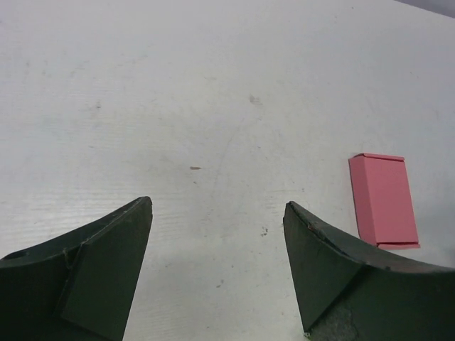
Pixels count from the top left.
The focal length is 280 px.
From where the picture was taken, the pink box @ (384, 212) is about 37.8 cm away.
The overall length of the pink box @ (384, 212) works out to 13.0 cm.
